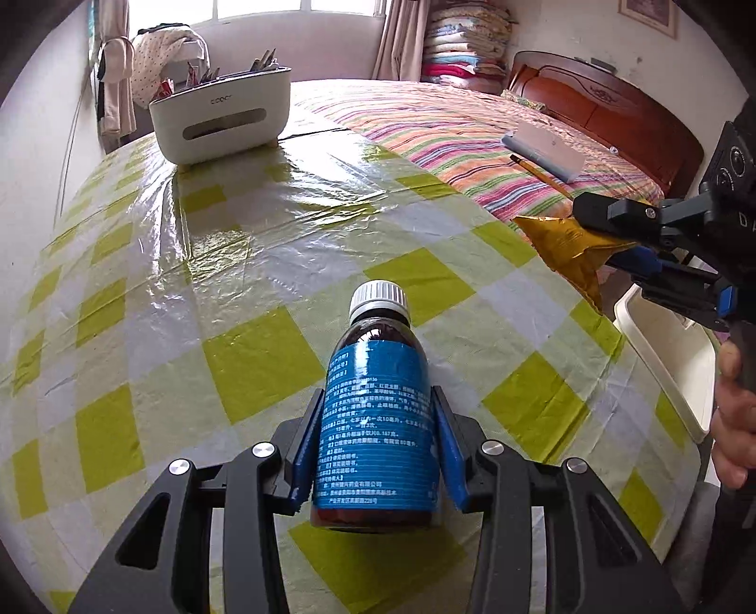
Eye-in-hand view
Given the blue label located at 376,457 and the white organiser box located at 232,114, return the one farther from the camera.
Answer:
The white organiser box
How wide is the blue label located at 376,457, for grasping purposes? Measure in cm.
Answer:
3.7 centimetres
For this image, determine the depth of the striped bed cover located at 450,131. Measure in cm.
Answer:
45.4 centimetres
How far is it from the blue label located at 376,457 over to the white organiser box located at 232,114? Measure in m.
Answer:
0.397 metres
